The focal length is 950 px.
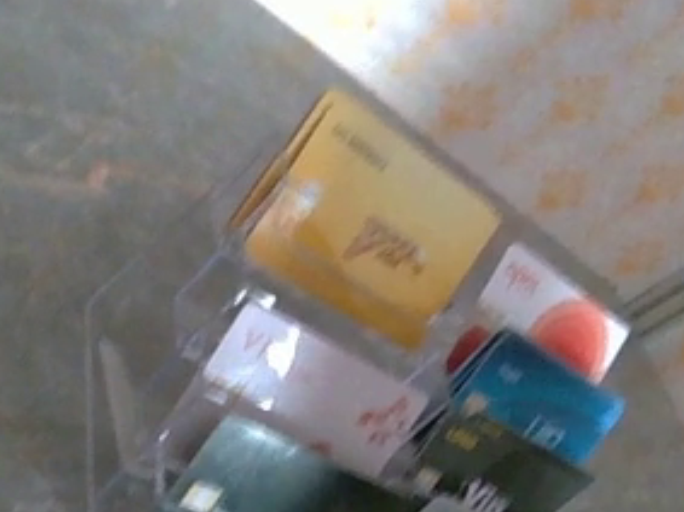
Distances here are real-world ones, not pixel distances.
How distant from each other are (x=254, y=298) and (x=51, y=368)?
7.6 cm

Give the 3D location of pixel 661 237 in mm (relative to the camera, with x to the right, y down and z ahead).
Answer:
(300, -15, 940)

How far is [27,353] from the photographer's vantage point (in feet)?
0.964

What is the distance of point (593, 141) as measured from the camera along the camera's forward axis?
835 mm

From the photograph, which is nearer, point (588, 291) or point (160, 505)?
point (160, 505)

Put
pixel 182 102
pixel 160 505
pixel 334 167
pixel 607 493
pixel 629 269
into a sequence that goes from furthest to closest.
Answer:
pixel 629 269 > pixel 607 493 > pixel 182 102 > pixel 334 167 > pixel 160 505

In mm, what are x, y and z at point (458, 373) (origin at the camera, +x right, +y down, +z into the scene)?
(41, 43, 347)

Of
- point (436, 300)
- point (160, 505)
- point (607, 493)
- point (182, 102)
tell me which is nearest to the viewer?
point (160, 505)

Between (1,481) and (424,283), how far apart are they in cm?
15.6

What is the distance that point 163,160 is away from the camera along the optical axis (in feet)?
1.425

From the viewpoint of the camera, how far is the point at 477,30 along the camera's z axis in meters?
0.732

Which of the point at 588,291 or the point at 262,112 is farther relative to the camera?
the point at 588,291

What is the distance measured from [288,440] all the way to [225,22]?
1.226 ft

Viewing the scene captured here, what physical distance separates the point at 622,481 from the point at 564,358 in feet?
1.003

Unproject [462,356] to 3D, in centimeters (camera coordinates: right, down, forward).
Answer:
(4.3, 3.7, 35.0)

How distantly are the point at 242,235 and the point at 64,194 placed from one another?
10.7 cm

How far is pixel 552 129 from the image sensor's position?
2.679 ft

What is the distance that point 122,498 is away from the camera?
0.889 ft

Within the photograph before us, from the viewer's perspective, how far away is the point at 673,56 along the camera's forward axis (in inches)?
31.08

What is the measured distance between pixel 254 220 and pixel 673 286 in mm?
773

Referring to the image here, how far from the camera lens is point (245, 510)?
283mm

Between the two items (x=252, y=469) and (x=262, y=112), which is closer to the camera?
(x=252, y=469)

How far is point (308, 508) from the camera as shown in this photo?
11.66 inches
